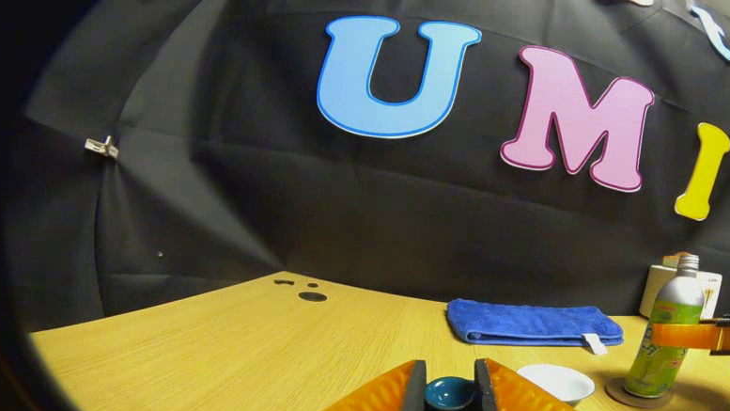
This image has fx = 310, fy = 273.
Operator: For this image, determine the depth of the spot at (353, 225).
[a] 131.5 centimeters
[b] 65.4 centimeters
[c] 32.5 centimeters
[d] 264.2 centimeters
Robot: [b] 65.4 centimeters
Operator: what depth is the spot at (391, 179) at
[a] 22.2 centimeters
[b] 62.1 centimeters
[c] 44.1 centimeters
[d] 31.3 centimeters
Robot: [b] 62.1 centimeters
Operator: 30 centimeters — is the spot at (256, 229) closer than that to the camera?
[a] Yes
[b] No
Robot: [b] No
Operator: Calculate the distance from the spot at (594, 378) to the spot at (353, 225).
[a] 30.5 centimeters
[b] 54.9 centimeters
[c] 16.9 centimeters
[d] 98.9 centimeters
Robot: [b] 54.9 centimeters
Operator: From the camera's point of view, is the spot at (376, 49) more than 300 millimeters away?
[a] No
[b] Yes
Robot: [b] Yes
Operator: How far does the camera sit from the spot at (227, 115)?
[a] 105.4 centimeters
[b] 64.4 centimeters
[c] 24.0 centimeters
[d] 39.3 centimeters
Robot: [b] 64.4 centimeters
